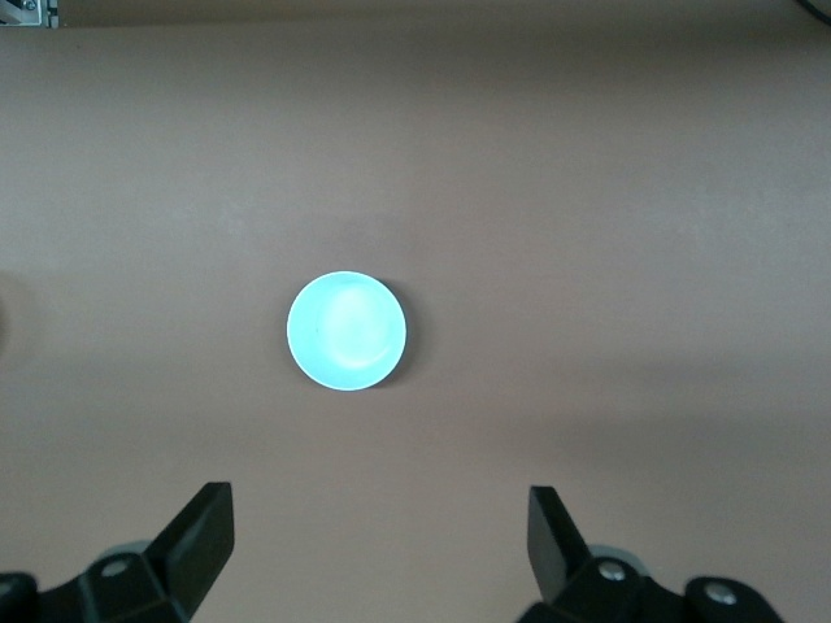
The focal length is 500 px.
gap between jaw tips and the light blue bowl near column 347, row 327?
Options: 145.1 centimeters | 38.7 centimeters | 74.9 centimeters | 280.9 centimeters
38.7 centimeters

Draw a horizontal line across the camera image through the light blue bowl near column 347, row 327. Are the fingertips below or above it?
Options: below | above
below

